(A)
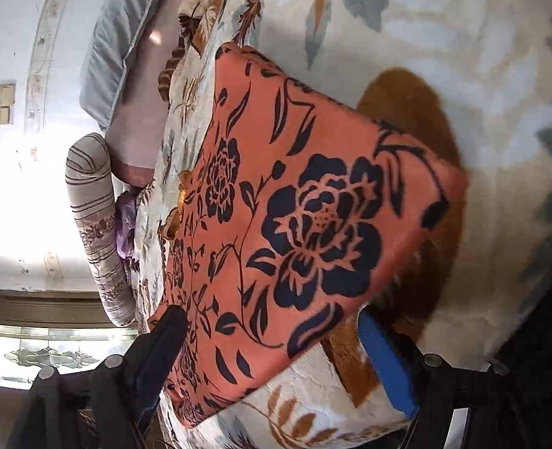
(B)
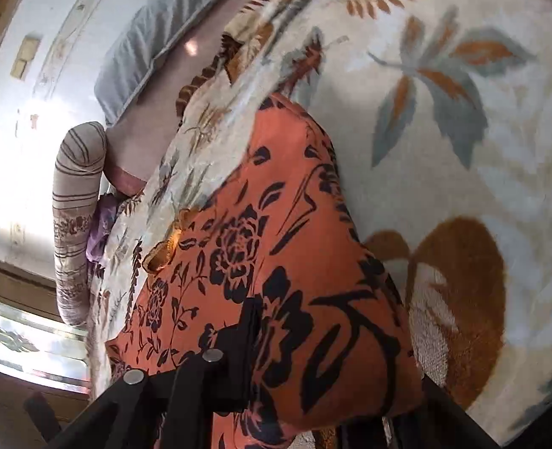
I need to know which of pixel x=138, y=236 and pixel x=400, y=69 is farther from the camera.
pixel x=138, y=236
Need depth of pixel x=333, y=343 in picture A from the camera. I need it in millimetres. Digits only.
133
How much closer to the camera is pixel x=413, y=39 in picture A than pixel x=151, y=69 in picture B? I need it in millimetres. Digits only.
381
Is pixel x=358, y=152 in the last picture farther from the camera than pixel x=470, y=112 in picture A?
yes
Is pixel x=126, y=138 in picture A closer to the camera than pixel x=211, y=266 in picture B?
no
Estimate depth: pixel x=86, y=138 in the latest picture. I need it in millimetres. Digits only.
529
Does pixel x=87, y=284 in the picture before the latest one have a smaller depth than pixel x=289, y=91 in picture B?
no
